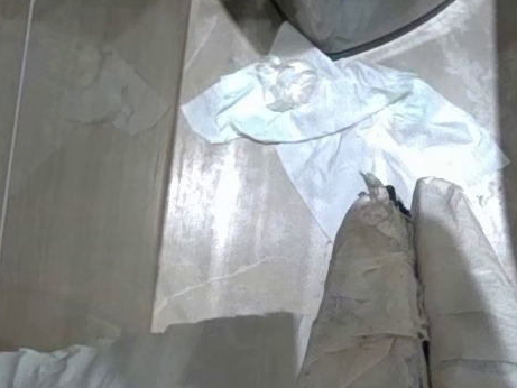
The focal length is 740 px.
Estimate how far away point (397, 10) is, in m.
0.58
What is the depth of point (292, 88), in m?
0.63
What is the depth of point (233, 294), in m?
0.63
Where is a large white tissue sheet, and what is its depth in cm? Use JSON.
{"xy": [353, 118], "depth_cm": 63.1}
